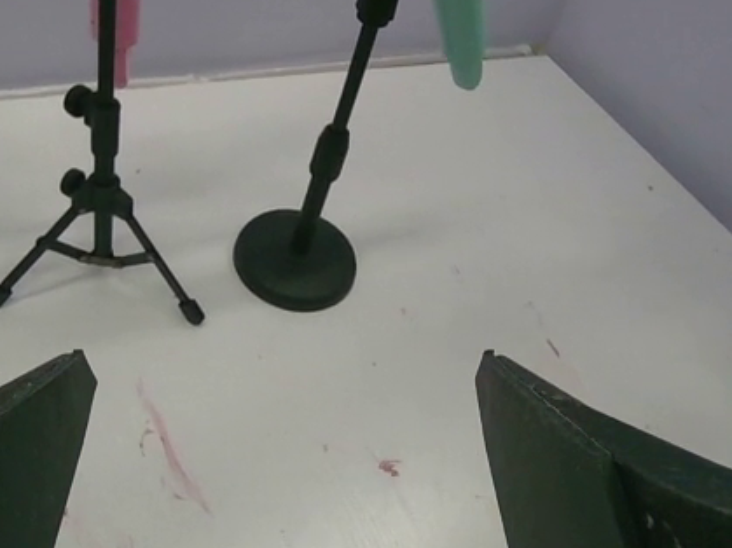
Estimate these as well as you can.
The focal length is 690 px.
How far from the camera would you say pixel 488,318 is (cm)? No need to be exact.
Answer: 64 cm.
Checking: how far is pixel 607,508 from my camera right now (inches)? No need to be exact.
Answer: 3 in.
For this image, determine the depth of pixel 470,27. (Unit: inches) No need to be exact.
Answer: 18 in.
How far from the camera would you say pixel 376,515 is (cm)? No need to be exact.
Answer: 48 cm.
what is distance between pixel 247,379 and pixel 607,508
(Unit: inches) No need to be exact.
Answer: 18 in.
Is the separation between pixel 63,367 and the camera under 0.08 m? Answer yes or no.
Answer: No.
